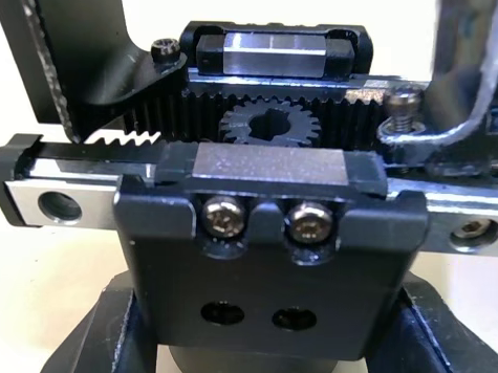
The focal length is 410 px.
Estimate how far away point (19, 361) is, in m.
0.10
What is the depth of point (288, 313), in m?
0.06
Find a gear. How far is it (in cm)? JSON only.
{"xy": [276, 123], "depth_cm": 7.5}
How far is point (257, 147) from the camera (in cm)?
6.1
